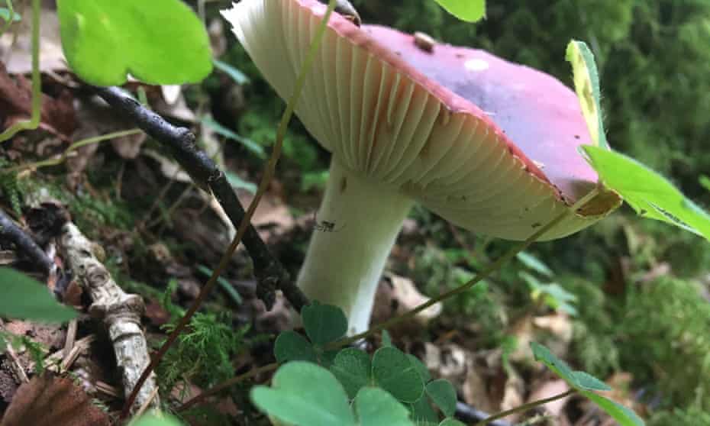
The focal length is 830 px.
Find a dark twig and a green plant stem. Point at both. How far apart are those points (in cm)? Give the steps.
Dark twig: pixel (214, 186), depth ≈ 12.2 cm
Green plant stem: pixel (419, 309), depth ≈ 11.6 cm
Gap across the image ≈ 3.5 cm
Depth gap = 12.2 - 11.6 = 0.6 cm
Distance = √(gap across the image² + depth gap²) = √(3.5² + 0.6²) = 3.6 cm
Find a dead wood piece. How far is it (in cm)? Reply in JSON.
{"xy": [111, 312], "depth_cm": 12.2}
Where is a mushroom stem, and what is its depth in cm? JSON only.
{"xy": [353, 243], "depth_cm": 15.6}
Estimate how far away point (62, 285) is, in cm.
12.9
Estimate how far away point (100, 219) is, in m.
0.15
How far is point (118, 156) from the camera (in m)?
0.18
